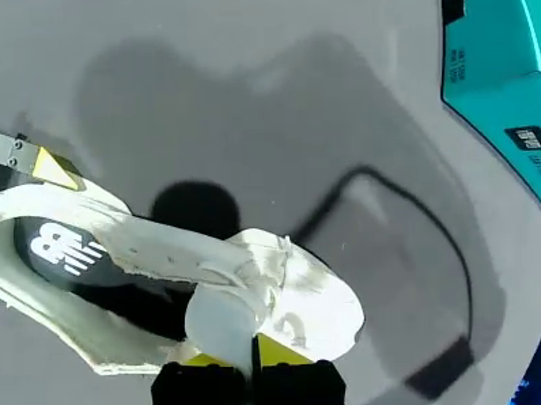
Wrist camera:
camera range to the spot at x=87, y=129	197mm
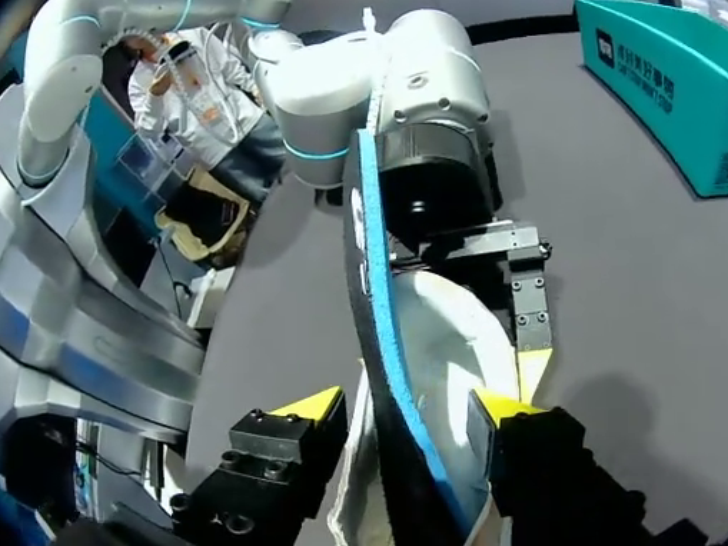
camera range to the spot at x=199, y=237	1812mm
